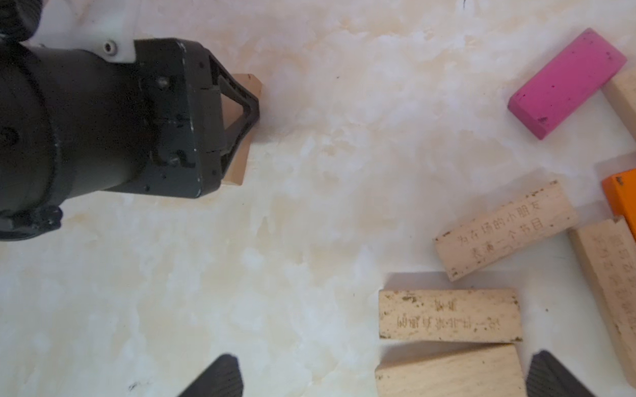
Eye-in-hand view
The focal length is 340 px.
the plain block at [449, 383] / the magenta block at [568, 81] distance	17.0 cm
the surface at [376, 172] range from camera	22.2 cm
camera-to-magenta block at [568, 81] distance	17.2 cm
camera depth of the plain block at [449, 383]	17.3 cm
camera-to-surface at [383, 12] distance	24.0 cm
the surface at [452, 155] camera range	20.5 cm
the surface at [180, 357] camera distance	25.2 cm
